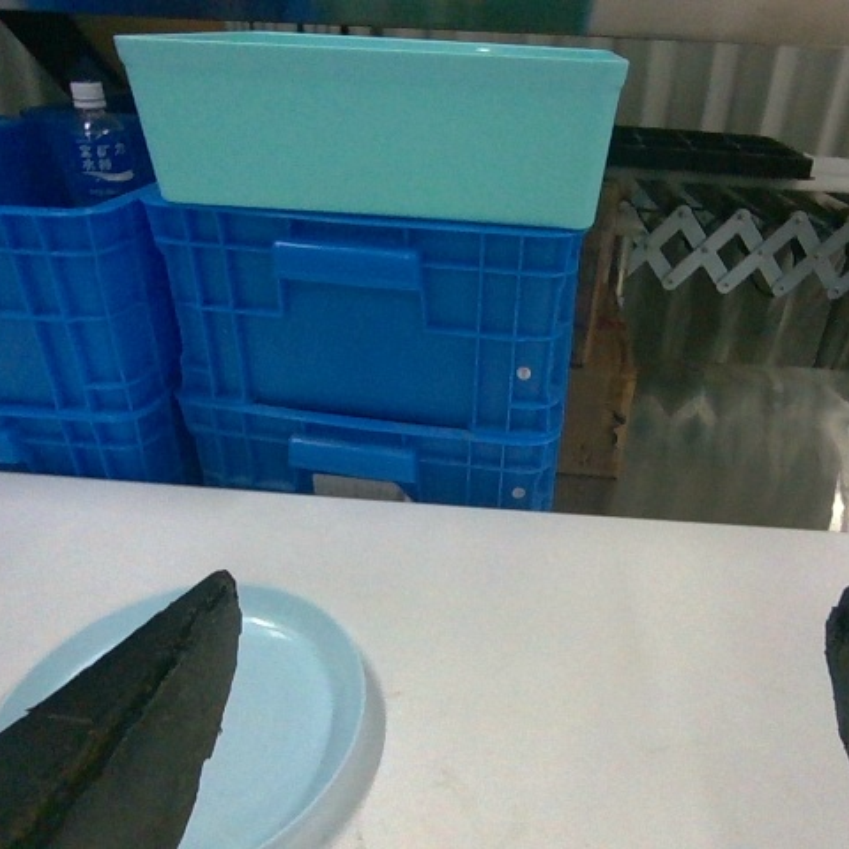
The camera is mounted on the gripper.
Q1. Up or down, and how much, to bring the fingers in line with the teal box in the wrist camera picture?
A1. up: 0.8 inches

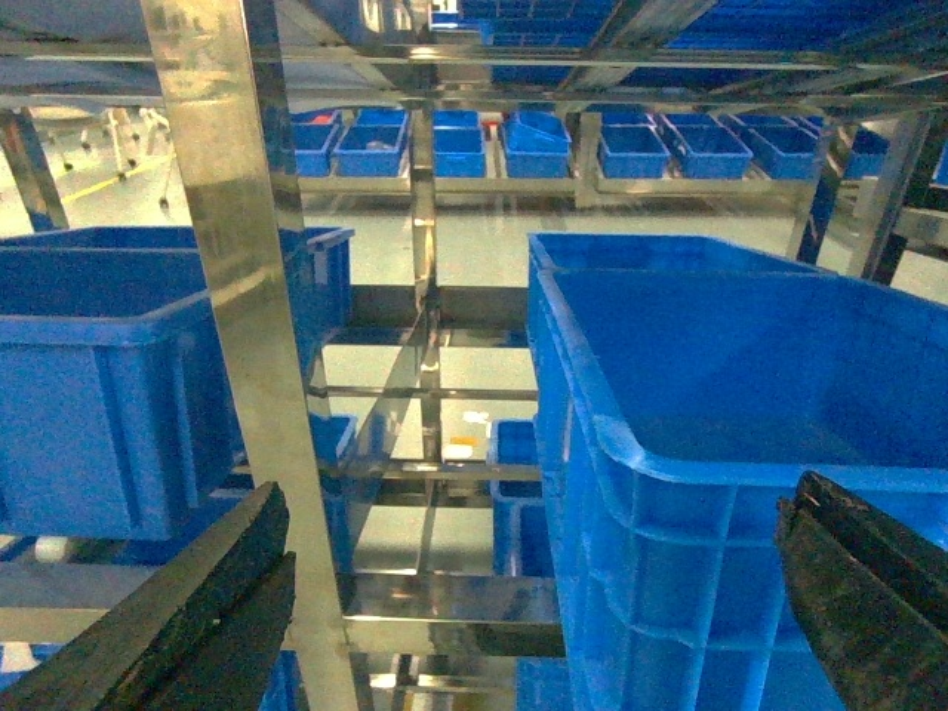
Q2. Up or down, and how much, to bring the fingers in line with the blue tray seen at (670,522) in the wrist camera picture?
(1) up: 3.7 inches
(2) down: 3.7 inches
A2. 2

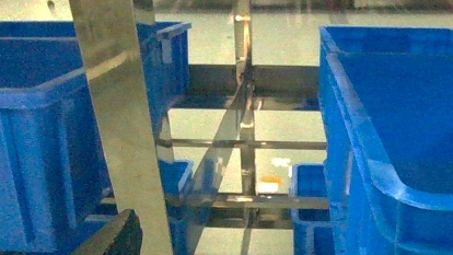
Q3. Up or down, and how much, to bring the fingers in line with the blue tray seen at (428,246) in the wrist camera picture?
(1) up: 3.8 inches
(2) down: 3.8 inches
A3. 2

